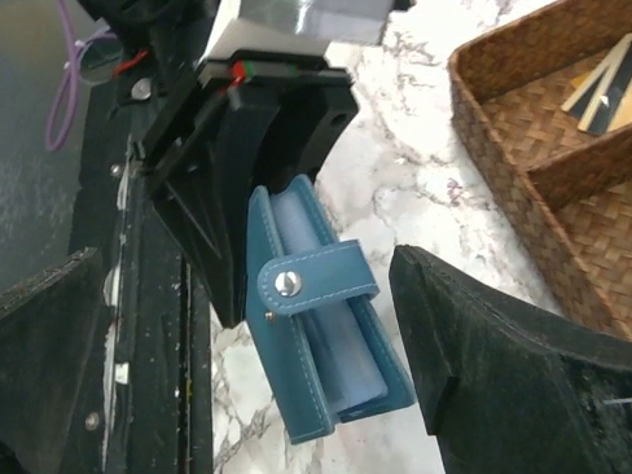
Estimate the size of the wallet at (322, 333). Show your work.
Physical size ≈ 9.9 cm
Edge pixels: (274, 194), (353, 420)
Apparent size = sqrt((353 - 274)^2 + (420 - 194)^2) = 239 px
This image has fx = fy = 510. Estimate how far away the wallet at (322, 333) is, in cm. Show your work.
Depth = focal length * physical size / apparent size = 510 * 9.9 / 239 = 21.1 cm
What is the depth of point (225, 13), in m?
0.192
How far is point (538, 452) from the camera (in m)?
0.073
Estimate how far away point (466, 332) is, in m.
0.099
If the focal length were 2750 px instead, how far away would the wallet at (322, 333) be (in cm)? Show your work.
Depth = focal length * physical size / apparent size = 2750 * 9.9 / 239 = 113.9 cm
